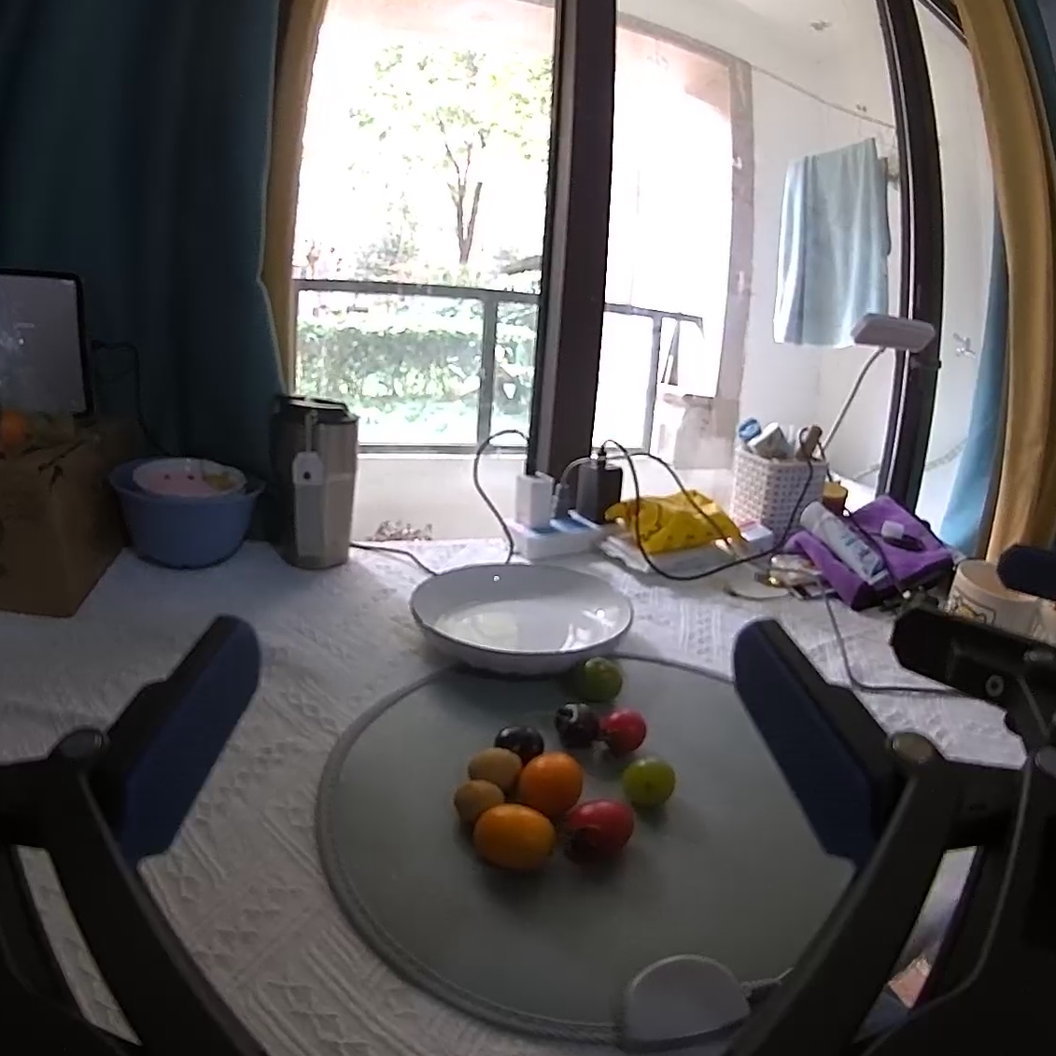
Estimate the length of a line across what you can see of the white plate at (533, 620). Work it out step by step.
Physical size ≈ 17.3 cm
Edges: (415, 619), (632, 619)
Size in pixels = 632 − 415 = 217 px
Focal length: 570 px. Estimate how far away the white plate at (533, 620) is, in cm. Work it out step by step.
Depth = focal length × physical size / size in pixels = 570 × 17.3 / 217 = 45.4 cm
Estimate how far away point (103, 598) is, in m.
0.41
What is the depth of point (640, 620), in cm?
49.1
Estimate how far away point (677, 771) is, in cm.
29.0
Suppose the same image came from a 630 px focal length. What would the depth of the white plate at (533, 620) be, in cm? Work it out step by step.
Depth = focal length × physical size / size in pixels = 630 × 17.3 / 217 = 50.2 cm
